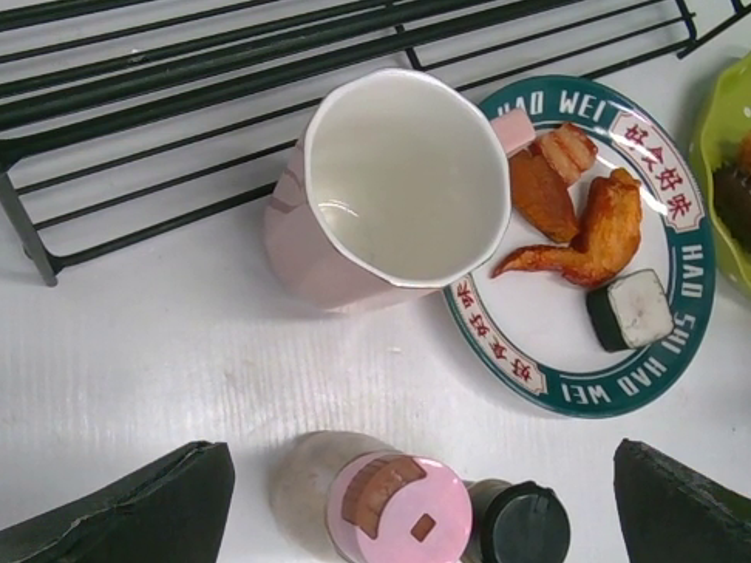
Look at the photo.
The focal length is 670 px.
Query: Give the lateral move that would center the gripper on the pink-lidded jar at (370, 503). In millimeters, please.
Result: 19 mm left
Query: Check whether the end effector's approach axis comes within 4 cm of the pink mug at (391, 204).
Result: no
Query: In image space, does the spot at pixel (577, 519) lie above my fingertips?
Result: no
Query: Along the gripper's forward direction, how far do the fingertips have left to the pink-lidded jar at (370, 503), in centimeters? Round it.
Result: 4 cm
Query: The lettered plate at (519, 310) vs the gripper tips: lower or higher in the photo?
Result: higher
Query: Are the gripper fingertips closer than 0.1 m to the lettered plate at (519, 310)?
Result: no
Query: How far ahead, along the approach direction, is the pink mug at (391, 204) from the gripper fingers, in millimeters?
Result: 182 mm
